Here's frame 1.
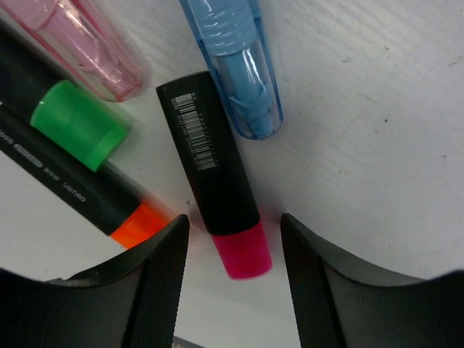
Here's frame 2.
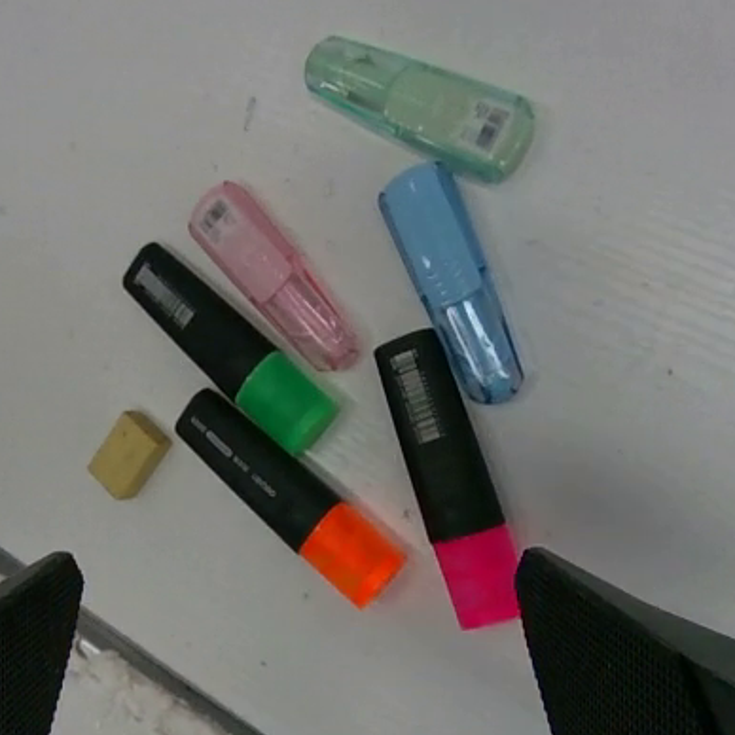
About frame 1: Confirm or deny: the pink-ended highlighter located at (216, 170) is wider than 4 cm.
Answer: no
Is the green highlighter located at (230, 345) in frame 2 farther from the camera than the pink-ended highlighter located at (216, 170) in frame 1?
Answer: yes
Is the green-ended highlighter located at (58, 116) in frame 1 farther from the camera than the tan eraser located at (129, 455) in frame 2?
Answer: no
